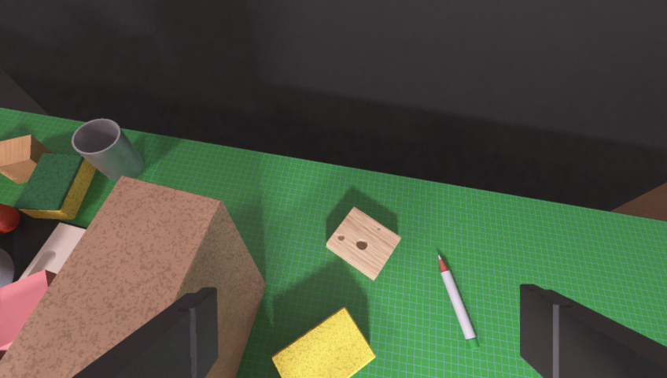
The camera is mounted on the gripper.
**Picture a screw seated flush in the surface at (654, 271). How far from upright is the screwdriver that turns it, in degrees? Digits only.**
0

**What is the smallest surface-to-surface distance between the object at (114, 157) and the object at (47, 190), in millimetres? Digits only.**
13

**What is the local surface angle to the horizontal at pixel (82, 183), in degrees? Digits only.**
90

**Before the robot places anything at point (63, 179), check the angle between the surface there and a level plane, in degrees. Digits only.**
0

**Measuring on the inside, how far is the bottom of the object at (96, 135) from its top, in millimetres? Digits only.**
76

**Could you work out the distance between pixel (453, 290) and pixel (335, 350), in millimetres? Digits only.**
180

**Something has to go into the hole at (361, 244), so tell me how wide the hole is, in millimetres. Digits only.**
16

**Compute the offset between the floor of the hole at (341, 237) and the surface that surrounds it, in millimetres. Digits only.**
4

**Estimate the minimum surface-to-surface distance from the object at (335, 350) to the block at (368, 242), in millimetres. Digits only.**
59

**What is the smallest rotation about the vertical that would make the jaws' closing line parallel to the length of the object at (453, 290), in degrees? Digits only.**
77

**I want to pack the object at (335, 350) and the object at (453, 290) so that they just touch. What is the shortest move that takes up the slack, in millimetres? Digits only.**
125

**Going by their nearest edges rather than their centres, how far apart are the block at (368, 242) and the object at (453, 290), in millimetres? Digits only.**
59

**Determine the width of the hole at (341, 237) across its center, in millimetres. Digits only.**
10

